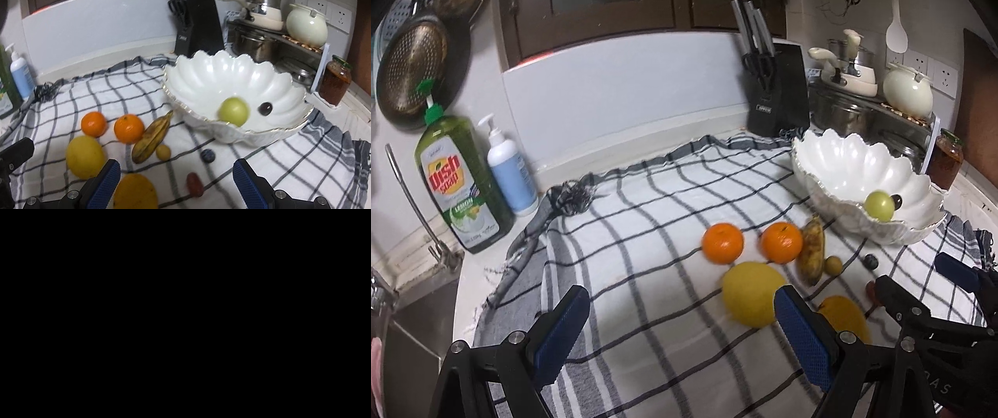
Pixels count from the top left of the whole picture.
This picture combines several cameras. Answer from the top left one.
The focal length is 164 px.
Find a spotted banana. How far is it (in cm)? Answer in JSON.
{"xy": [153, 136], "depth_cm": 22.6}
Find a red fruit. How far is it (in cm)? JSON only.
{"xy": [195, 184], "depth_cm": 17.9}
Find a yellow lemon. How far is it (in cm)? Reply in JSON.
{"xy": [85, 156], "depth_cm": 17.0}
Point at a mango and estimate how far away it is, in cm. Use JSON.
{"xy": [136, 206], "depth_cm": 14.1}
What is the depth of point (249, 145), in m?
0.241
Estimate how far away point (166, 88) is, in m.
0.247
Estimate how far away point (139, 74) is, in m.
0.428
